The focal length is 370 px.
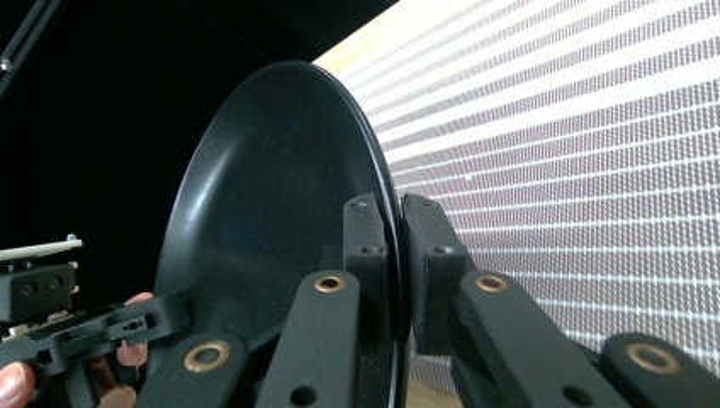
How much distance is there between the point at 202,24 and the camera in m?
1.247

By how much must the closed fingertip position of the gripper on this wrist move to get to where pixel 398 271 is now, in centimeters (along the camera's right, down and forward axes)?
(0.0, 0.9, -2.8)

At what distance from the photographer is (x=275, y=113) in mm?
181

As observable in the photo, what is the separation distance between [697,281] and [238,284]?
193mm

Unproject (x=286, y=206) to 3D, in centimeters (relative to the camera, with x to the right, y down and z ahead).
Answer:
(-3.4, 0.1, 17.1)

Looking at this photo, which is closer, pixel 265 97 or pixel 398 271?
pixel 398 271

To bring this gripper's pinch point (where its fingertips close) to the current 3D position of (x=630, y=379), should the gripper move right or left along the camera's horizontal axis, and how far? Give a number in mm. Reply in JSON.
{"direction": "right", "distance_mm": 28}

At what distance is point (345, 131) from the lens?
0.448 feet

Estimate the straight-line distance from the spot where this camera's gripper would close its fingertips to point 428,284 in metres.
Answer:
0.042

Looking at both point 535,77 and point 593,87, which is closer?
point 593,87

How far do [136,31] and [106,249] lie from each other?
644mm

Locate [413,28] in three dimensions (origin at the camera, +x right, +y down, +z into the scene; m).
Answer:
(0.053, -0.172, 0.361)

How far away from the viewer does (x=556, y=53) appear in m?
0.224

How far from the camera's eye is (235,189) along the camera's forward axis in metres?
0.201

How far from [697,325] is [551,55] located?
0.540 feet

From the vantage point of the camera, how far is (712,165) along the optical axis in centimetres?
14.8

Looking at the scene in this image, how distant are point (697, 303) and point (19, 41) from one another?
1.247 metres

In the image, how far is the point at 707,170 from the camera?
0.488 ft

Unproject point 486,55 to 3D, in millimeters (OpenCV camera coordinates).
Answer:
(93, -109, 270)

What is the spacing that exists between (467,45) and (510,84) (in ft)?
0.223

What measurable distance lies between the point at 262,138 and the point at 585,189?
0.164 metres

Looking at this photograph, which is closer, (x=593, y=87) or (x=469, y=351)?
(x=469, y=351)

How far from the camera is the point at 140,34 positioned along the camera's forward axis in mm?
1090

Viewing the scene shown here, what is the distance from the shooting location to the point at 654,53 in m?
0.181

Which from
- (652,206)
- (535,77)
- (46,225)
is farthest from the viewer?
(46,225)

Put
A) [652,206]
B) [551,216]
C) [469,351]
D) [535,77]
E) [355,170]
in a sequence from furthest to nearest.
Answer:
1. [535,77]
2. [551,216]
3. [652,206]
4. [355,170]
5. [469,351]

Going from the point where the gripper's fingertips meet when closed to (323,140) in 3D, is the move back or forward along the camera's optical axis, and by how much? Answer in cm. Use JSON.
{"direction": "forward", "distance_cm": 4.1}
